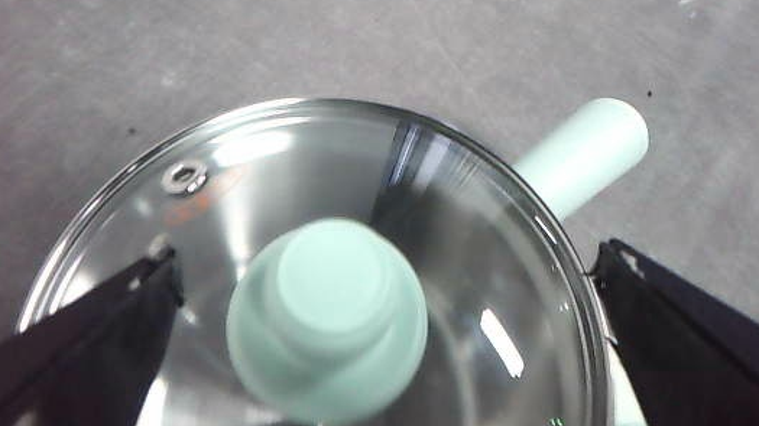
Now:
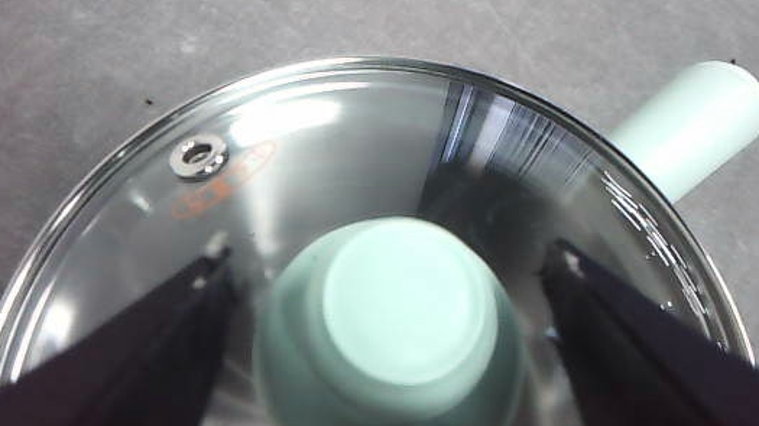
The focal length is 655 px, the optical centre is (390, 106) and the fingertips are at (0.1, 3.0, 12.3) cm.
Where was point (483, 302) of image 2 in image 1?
[390, 275]
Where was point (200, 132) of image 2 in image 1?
[186, 158]
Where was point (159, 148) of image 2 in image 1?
[154, 170]
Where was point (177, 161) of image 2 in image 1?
[168, 180]
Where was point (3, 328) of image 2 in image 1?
[36, 312]
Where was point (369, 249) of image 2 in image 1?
[311, 239]
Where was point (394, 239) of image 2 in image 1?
[329, 231]
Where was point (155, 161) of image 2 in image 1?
[151, 179]
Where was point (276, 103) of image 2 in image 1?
[247, 134]
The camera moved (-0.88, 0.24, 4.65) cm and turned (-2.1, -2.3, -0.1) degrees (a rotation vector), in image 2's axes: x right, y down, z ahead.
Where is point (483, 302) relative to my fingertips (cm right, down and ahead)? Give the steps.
Match in image 1: (390, 275)
Lens distortion: small
Without the rotation = (390, 275) rotated by (2.1, 2.3, 0.1) degrees = (416, 250)
Parallax in x = 416 − 483 = -67 px
Pixels from centre = 416 − 390 = 26 px
Depth = (focal length × move right − pixels from centre × move ahead) ÷ parallax = (655 × (-0.88) − 26 × 4.65) ÷ (-67) = (-576.4 − 120.9) ÷ (-67) = -697.3 ÷ (-67) = 10.4 cm
Right of the camera = (x − centre x) × depth ÷ focal length = (483 − 390) × 10.4 ÷ 655 = 1.5 cm
Down from the camera = (y − centre y) × depth ÷ focal length = (302 − 106) × 10.4 ÷ 655 = 3.1 cm
Offset = (right, down, depth) − fingertips = (1.5, 3.1, 10.4) − (0.1, 3.0, 12.3) = (1.4, 0.1, -1.9) cm
Between the fingers? yes
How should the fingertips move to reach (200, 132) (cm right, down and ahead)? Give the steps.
Match in image 1: (186, 158)
Lens distortion: small
Without the rotation = (186, 158) rotated by (2.1, 2.3, 0.1) degrees = (215, 133)
Parallax in x = 215 − 200 = 15 px
Pixels from centre = 215 − 390 = -175 px
Depth = (focal length × move right − pixels from centre × move ahead) ÷ parallax = (655 × (-0.88) − (-175) × 4.65) ÷ 15 = (-576.4 − (-813.75)) ÷ 15 = 237.35 ÷ 15 = 15.8 cm
Right of the camera = (x − centre x) × depth ÷ focal length = (200 − 390) × 15.8 ÷ 655 = -4.6 cm
Down from the camera = (y − centre y) × depth ÷ focal length = (132 − 106) × 15.8 ÷ 655 = 0.6 cm
Offset = (right, down, depth) − fingertips = (-4.6, 0.6, 15.8) − (0.1, 3.0, 12.3) = (-4.7, -2.4, 3.5) cm
Between the fingers? no
